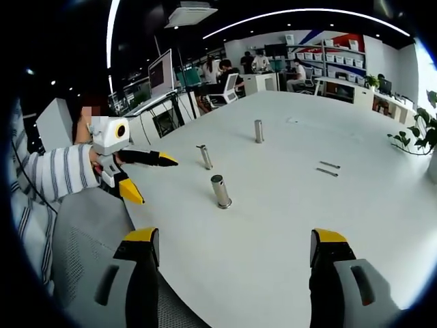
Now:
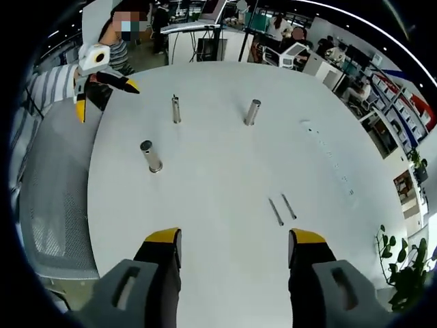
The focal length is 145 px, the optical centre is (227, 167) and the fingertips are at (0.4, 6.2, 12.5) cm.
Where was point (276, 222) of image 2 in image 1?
[332, 176]
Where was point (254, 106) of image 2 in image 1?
[258, 125]
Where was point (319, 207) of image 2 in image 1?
[345, 153]
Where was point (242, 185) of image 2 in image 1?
[294, 173]
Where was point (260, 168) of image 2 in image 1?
[294, 158]
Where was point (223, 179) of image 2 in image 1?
[280, 177]
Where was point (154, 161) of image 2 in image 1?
[224, 196]
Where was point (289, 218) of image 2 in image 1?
[336, 170]
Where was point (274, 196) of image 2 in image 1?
[317, 165]
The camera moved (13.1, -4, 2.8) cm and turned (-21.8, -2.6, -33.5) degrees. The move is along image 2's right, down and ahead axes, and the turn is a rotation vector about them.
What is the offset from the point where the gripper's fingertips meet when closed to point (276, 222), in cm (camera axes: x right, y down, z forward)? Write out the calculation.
Match in image 1: (332, 176)
Lens distortion: too large to triangulate
Depth ~ 22.6 cm
Right of the camera ~ 8.4 cm
Down from the camera ~ 9.3 cm
From the fingertips = (right, down, depth) - fingertips = (8.4, 9.3, 22.6) - (0.4, 6.2, 12.5) = (8.0, 3.1, 10.1) cm
Between the fingers? no
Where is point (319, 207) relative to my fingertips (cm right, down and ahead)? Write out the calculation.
Match in image 1: (345, 153)
Lens distortion: too large to triangulate
Depth ~ 25.2 cm
Right of the camera ~ 19.4 cm
Down from the camera ~ 8.3 cm
From the fingertips = (right, down, depth) - fingertips = (19.4, 8.3, 25.2) - (0.4, 6.2, 12.5) = (19.0, 2.1, 12.7) cm
Between the fingers? no
